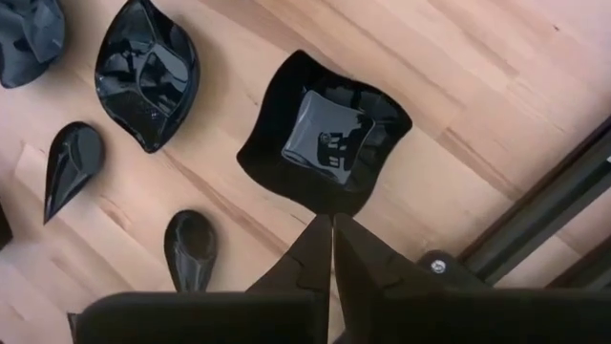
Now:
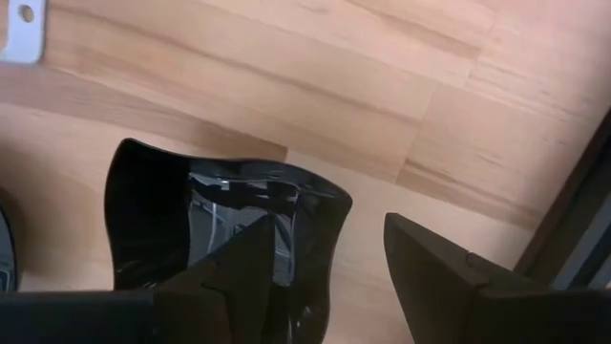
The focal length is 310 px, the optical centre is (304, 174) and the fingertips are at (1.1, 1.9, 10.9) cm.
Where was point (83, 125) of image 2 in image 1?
[257, 39]
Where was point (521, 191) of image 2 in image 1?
[514, 172]
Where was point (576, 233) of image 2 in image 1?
[538, 203]
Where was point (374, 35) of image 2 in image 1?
[457, 44]
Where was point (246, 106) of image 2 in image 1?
[363, 61]
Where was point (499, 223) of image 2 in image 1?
[494, 189]
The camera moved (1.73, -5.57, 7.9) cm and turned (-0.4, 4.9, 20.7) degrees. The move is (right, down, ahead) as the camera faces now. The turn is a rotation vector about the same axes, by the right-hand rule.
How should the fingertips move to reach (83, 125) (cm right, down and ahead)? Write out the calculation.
Match in image 1: (257, 39)
Lens distortion: small
Without the rotation = (257, 39) rotated by (0.4, -4.9, -20.7) degrees = (183, 64)
Parallax in x = 183 - 83 = 100 px
Pixels from centre = 183 - 304 = -121 px
Depth = (focal length * move right - pixels from centre * move ahead) / parallax = (310 * 1.73 - (-121) * 7.9) / 100 = (536.3 - (-955.9)) / 100 = 1492.2 / 100 = 14.9 cm
Right of the camera = (x - centre x) * depth / focal length = (83 - 304) * 14.9 / 310 = -10.6 cm
Down from the camera = (y - centre y) * depth / focal length = (125 - 174) * 14.9 / 310 = -2.4 cm
From the fingertips = (right, down, depth) - fingertips = (-10.6, -2.4, 14.9) - (1.1, 1.9, 10.9) = (-11.7, -4.3, 4.0) cm
Between the fingers? no
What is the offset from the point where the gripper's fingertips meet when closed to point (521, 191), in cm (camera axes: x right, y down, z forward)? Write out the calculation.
Match in image 1: (514, 172)
Lens distortion: small
Without the rotation = (514, 172) rotated by (0.4, -4.9, -20.7) degrees = (464, 104)
Parallax in y = 104 - 191 = -87 px
Pixels from centre = 104 - 174 = -70 px
Depth = (focal length * move down - pixels from centre * move ahead) / parallax = (310 * (-5.57) - (-70) * 7.9) / (-87) = (-1726.7 - (-553)) / (-87) = -1173.7 / (-87) = 13.5 cm
Right of the camera ~ 9.6 cm
Down from the camera ~ 0.8 cm
From the fingertips = (right, down, depth) - fingertips = (9.6, 0.8, 13.5) - (1.1, 1.9, 10.9) = (8.5, -1.1, 2.6) cm
Between the fingers? no
